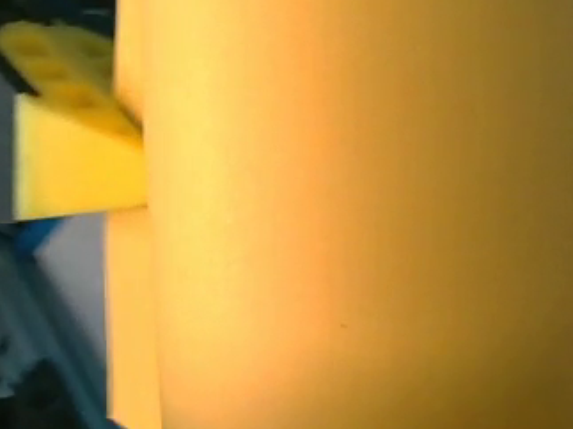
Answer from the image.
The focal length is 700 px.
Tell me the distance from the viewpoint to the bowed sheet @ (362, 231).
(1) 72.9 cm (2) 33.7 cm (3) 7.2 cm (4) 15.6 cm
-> (3) 7.2 cm
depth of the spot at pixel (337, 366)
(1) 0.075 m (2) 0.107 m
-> (1) 0.075 m
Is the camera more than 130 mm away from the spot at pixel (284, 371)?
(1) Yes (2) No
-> (2) No
